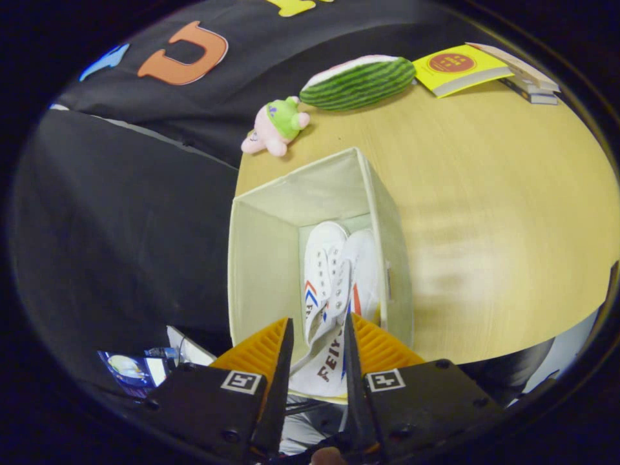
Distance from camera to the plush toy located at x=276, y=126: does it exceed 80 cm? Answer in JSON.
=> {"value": false}
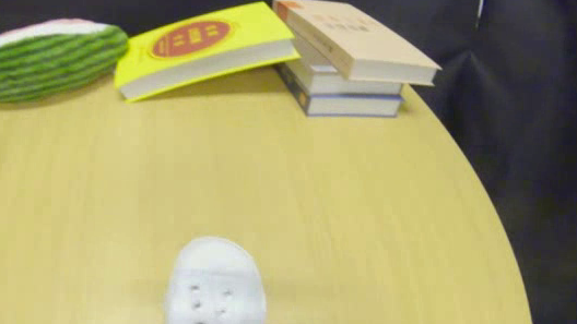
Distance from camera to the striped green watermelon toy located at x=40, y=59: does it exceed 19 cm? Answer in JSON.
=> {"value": true}
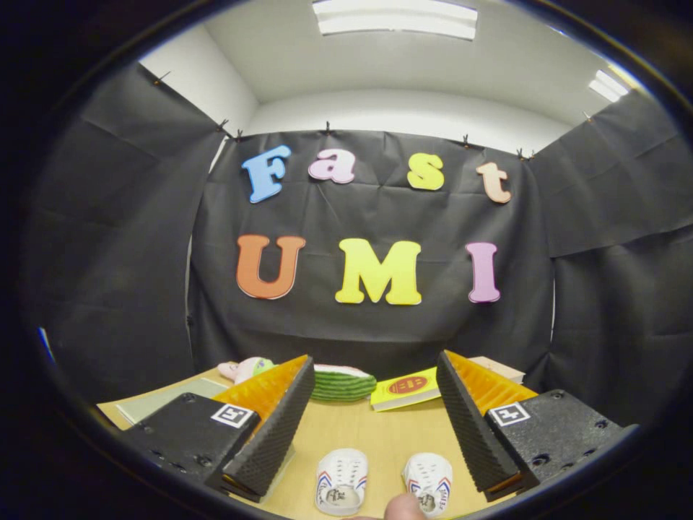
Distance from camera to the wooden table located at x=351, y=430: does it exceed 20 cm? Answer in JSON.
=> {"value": true}
